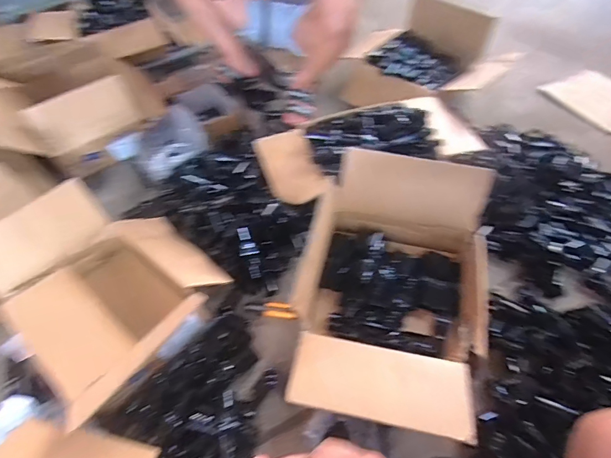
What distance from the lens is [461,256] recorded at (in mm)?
844

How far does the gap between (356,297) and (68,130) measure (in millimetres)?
960

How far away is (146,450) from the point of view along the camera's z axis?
62.0 centimetres

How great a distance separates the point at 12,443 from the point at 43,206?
0.453 meters

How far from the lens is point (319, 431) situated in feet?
2.327

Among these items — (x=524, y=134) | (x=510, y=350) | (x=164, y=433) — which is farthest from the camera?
(x=524, y=134)

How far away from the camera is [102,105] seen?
3.641ft

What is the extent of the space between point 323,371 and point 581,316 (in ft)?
1.786

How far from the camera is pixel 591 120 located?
4.213ft

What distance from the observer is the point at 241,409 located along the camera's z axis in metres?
0.744

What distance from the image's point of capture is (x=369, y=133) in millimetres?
1036

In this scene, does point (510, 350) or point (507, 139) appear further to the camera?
point (507, 139)

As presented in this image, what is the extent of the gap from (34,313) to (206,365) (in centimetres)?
36.8

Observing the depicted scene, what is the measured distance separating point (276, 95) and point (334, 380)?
3.471 feet

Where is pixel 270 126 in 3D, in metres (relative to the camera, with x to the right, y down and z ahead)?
(-0.120, -0.352, 1.308)

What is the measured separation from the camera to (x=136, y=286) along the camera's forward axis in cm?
86.9

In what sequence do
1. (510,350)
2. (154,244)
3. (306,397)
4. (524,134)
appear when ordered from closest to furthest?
(306,397), (510,350), (154,244), (524,134)

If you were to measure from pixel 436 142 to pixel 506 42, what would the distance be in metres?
0.850

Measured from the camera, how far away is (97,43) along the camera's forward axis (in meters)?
1.236

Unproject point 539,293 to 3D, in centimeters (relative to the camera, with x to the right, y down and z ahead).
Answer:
(54.6, 15.1, 90.4)

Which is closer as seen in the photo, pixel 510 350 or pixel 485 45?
pixel 510 350

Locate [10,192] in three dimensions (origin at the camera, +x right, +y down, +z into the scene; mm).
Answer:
(-740, -92, 946)

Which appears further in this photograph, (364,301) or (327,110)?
(327,110)
